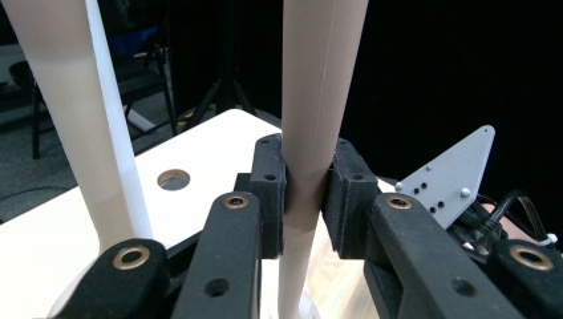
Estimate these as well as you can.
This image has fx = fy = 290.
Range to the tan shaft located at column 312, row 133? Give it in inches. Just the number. 3.3
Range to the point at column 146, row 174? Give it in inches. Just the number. 17.8
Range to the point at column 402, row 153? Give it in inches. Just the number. 48.2
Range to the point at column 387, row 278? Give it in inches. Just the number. 2.9
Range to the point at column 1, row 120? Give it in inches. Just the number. 57.0
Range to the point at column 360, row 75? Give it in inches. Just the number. 46.4
